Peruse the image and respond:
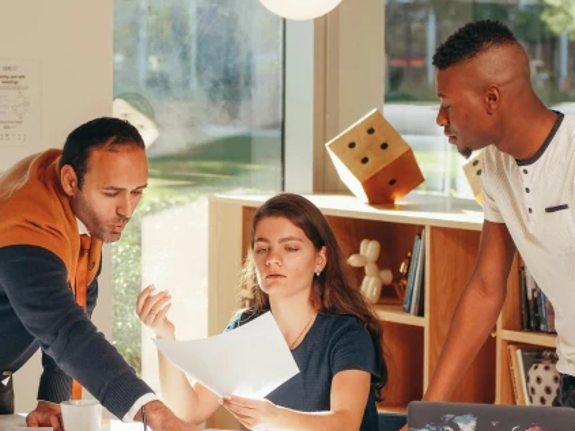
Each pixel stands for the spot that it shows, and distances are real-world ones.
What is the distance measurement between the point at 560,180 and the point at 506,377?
185 cm

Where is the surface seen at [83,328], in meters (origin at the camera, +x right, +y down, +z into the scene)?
(-0.43, 0.24, 2.78)

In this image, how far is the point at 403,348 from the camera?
204 inches

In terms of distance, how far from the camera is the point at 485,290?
122 inches

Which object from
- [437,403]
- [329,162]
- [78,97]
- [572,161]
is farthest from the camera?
[329,162]

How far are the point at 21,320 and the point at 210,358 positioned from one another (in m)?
0.43

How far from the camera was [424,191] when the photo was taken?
5816mm

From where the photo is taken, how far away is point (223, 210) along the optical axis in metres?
5.46

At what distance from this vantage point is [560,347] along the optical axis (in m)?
3.03

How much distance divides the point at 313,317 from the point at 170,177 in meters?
2.25

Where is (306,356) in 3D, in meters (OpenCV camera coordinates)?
(0.05, 0.35, 3.33)

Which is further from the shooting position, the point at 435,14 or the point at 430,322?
the point at 435,14

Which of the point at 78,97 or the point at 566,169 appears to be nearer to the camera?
the point at 566,169

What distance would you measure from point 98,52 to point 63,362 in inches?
84.8

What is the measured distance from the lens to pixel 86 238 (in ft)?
10.2

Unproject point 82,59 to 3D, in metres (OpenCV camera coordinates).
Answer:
(-0.73, -0.56, 4.73)

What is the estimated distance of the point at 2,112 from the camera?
15.1ft

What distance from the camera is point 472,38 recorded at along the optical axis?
9.35ft

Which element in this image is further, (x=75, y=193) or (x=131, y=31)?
(x=131, y=31)

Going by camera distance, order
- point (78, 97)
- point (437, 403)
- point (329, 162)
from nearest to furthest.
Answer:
point (437, 403), point (78, 97), point (329, 162)

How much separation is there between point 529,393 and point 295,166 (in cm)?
173

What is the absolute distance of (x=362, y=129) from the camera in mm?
5084

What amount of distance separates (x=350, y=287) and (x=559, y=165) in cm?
77
